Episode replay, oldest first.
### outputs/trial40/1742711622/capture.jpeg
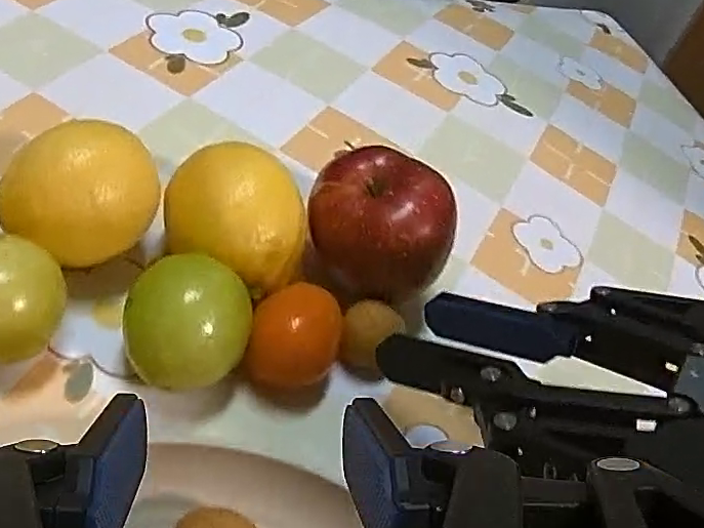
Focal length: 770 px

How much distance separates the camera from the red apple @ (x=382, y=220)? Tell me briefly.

Maybe 0.291 meters.

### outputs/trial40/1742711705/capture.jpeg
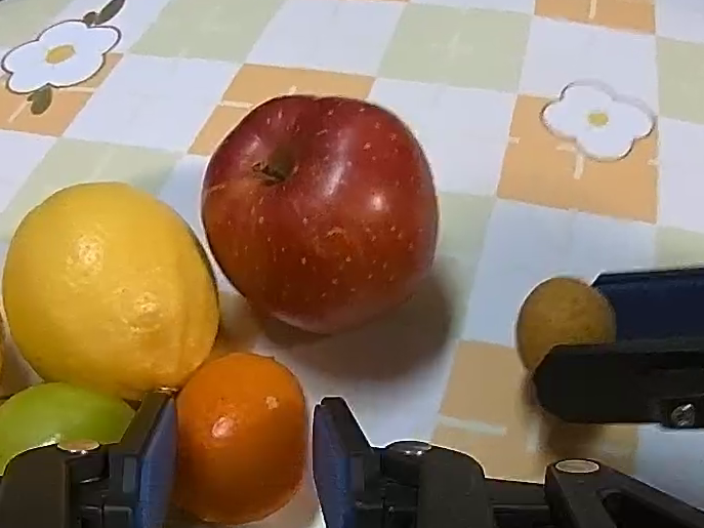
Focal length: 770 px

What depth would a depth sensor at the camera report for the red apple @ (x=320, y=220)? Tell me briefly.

Looks like 0.178 meters.

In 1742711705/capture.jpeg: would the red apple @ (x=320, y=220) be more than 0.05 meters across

yes

